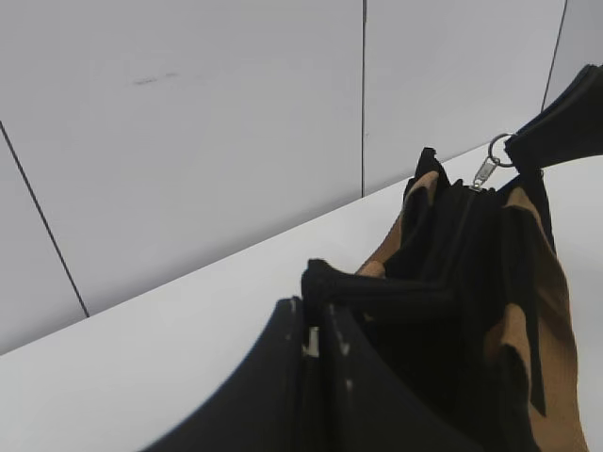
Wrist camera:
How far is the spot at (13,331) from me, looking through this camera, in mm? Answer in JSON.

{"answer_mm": 479}

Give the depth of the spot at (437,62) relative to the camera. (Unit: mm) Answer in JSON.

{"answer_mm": 645}

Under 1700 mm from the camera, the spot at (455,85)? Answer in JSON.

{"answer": true}

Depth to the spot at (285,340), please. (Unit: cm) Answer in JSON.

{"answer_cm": 9.4}

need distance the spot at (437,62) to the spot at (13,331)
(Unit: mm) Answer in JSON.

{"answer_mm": 608}

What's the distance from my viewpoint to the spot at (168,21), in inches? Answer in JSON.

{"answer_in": 16.8}

